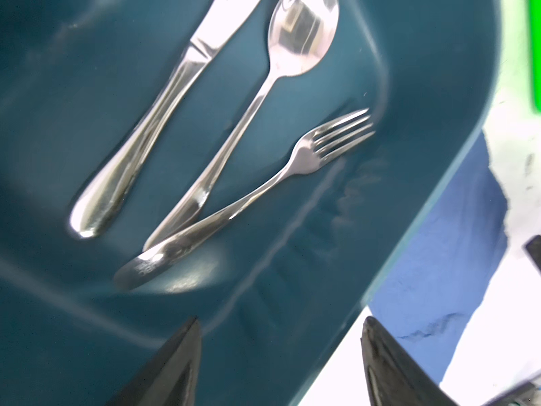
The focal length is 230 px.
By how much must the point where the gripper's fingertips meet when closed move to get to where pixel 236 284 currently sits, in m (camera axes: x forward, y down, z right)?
(0.051, -0.002, -0.026)

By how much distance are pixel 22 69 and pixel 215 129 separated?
0.074 m

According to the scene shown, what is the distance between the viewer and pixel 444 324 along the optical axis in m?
0.233

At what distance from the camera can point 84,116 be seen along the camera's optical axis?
10.4cm

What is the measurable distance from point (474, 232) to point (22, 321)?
0.348m

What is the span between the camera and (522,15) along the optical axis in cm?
21.7

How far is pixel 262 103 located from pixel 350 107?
0.199 feet

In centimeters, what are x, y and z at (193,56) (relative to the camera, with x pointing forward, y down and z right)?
(11.3, -6.7, -3.7)

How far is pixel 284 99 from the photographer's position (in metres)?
0.133

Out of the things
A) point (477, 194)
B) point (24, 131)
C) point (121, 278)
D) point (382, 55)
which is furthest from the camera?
point (477, 194)

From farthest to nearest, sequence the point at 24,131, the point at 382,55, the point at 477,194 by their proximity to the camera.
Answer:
the point at 477,194 → the point at 382,55 → the point at 24,131

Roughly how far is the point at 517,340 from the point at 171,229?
0.520m

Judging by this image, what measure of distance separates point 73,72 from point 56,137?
0.026 meters

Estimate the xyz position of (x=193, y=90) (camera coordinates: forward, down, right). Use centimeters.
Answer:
(11.7, -5.3, -3.8)

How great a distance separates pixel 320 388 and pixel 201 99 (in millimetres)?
215

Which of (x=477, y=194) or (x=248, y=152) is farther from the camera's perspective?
(x=477, y=194)

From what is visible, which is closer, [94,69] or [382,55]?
[94,69]

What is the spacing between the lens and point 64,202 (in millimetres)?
108

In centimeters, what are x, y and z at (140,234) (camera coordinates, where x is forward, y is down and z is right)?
(12.2, 1.5, -6.6)

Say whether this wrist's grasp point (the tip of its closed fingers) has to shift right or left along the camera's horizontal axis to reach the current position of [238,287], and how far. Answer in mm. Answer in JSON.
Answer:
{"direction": "left", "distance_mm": 25}

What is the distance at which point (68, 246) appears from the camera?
0.113 metres

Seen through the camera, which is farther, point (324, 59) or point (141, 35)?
point (324, 59)

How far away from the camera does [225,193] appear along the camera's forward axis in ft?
0.434

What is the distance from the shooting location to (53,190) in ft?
0.348

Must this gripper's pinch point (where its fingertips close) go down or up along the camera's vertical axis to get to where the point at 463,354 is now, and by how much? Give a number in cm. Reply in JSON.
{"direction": "down", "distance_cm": 12.6}

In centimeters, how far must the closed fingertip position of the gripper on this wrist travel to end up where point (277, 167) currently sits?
8.3

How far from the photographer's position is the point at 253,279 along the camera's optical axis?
146 millimetres
